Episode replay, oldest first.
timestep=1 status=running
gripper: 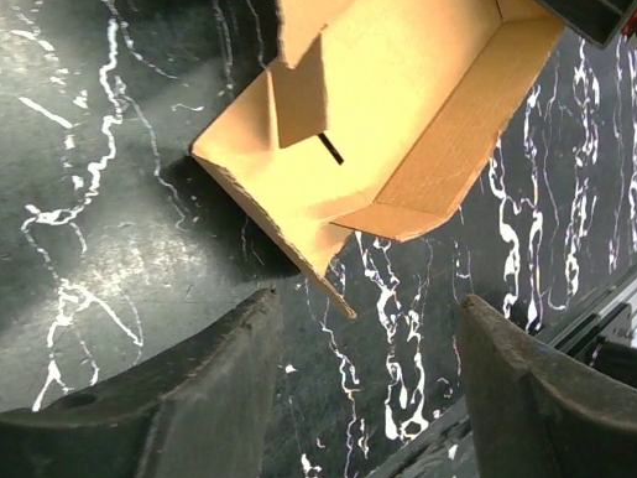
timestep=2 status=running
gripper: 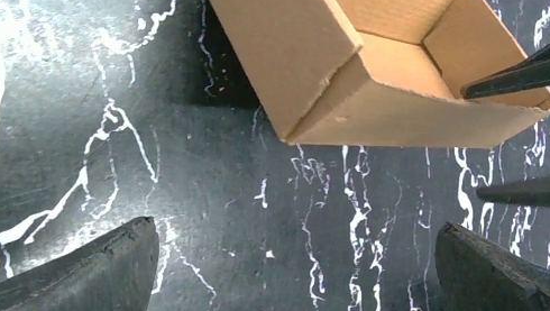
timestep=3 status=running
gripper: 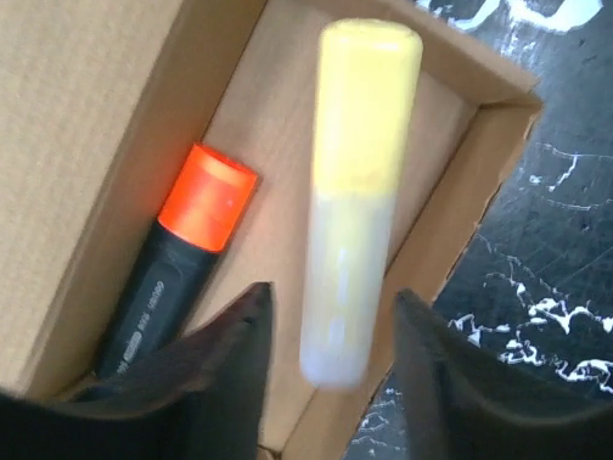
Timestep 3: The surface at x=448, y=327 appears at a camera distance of 10.7cm.
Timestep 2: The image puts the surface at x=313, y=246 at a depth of 29.2cm.
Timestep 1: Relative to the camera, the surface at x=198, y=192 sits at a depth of 23.5cm.
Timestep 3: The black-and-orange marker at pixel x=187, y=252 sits 19.9cm from the camera.
